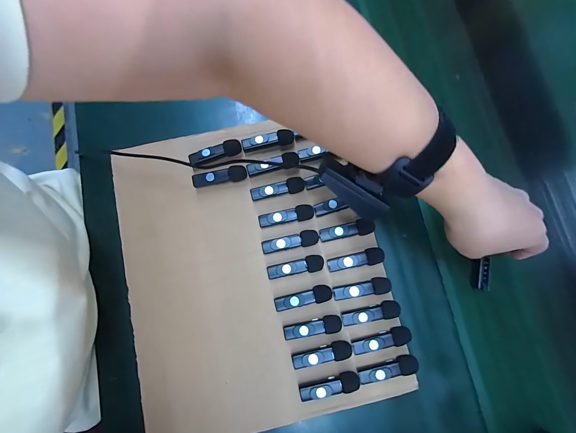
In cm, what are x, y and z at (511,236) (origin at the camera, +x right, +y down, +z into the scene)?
(19.8, 1.8, 24.2)

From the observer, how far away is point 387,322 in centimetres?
30.7

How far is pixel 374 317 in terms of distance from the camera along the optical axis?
0.302 metres

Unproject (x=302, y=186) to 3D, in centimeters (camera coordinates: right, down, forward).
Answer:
(1.8, -3.7, 33.3)

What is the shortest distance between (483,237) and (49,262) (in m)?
0.357

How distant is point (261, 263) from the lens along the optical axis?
322 millimetres

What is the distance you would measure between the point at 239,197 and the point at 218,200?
0.027 meters

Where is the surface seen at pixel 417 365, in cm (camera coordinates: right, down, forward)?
(13.9, 16.0, 29.3)

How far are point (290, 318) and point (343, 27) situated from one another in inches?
10.86

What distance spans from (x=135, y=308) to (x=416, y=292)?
32.8 cm

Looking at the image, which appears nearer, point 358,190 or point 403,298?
point 358,190

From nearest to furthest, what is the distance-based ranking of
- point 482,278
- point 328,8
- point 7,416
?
point 328,8 → point 7,416 → point 482,278

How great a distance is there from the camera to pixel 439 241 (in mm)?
350

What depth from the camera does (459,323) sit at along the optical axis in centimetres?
33.5

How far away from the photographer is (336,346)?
0.300 meters

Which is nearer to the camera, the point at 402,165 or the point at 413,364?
the point at 402,165

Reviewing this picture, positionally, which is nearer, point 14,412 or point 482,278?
point 14,412

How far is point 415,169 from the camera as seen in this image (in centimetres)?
19.1

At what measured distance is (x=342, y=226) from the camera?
320 mm

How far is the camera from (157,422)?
11.35 inches

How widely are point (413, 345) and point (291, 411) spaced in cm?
15.2

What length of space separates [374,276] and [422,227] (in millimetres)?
102

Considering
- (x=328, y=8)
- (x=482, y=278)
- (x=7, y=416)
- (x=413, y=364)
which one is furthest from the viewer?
(x=482, y=278)
